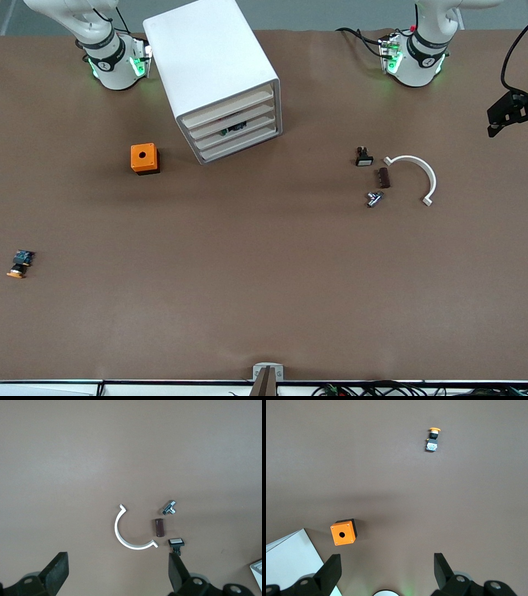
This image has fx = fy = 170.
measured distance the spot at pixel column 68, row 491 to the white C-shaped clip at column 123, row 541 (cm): 26.6
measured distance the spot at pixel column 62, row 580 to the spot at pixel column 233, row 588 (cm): 12.2
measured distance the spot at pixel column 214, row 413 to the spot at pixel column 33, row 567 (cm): 85.8
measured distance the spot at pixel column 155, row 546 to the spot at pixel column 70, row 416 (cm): 53.8
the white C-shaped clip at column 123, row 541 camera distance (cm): 61.2
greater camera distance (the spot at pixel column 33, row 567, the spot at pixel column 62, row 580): spot at pixel column 33, row 567
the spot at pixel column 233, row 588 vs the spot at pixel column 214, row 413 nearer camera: spot at pixel column 233, row 588
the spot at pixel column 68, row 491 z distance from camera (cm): 60.9
